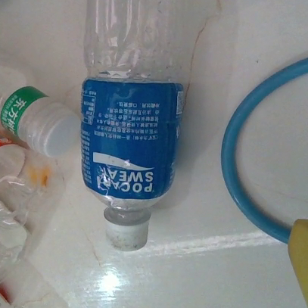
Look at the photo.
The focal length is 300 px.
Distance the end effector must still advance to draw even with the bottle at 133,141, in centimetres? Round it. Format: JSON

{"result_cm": 7}

